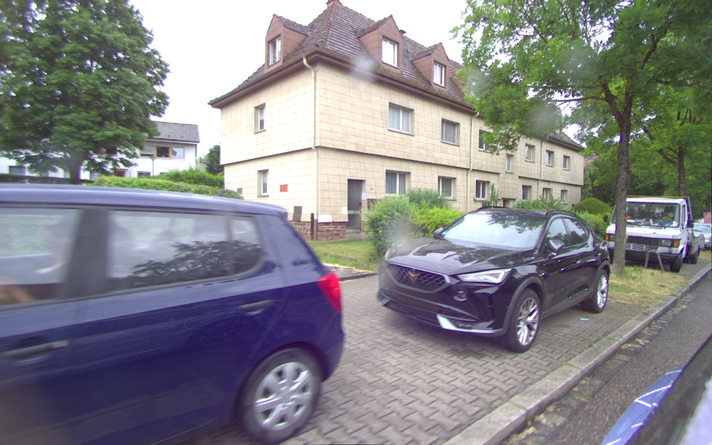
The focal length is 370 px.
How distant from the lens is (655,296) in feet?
23.0

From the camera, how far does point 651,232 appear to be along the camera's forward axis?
35.4ft

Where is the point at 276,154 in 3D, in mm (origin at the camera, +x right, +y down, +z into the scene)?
(-2993, -2450, 14801)

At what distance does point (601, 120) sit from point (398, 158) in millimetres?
7239

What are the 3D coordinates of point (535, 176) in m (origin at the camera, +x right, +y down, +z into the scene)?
(12.53, -2.73, 25.04)

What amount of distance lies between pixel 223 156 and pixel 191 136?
79.6ft

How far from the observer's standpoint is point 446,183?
61.9ft

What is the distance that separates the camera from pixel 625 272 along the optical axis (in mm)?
8531

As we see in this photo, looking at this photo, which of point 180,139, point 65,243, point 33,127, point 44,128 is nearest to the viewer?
point 65,243

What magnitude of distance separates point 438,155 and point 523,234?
11162 mm

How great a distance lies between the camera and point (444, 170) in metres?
17.8

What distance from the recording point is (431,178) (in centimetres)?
1712

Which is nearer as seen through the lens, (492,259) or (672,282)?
(492,259)

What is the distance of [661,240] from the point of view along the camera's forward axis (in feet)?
34.9

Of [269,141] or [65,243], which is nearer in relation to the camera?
[65,243]

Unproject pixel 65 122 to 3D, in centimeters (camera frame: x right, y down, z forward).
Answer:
(-1630, -525, 2097)

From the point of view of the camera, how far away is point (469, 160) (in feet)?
62.6

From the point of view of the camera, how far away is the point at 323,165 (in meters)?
12.8

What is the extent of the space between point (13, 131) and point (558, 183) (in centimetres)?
3561

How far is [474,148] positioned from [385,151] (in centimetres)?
695

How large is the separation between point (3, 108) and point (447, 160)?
85.5ft

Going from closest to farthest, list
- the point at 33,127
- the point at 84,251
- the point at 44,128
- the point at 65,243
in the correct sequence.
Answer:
1. the point at 84,251
2. the point at 65,243
3. the point at 44,128
4. the point at 33,127

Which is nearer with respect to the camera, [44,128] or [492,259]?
[492,259]
